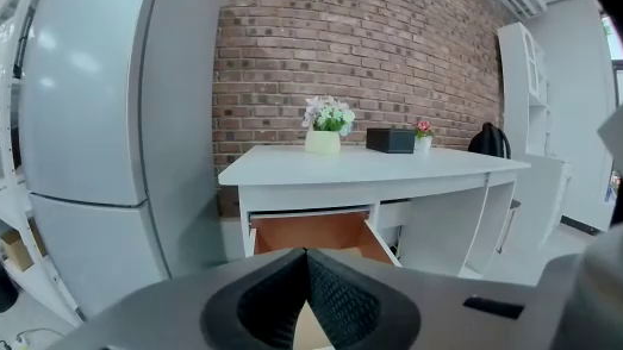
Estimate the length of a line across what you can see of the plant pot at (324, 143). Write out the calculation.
Physical size ≈ 11.9 cm
Edge pixels: (305, 141), (339, 143)
Size in the image = √((339 - 305)² + (143 - 141)²) = 34 px
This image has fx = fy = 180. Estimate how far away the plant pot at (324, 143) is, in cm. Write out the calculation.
Distance = focal length × physical size / size in the image = 180 × 11.9 / 34 = 63.0 cm
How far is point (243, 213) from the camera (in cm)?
36.3
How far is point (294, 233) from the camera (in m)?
0.43
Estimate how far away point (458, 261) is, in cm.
62.9
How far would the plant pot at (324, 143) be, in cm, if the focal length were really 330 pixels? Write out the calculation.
Distance = focal length × physical size / size in the image = 330 × 11.9 / 34 = 115.5 cm
